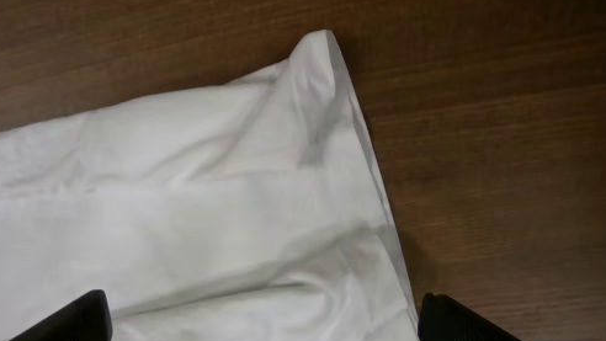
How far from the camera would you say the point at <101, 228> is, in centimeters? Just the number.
25.6
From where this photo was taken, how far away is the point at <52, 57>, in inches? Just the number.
10.1
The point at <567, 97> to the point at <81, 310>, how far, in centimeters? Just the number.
26.0
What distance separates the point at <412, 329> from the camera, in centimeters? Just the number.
24.3
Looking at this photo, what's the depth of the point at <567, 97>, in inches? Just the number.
9.3
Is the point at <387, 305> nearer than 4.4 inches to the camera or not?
No
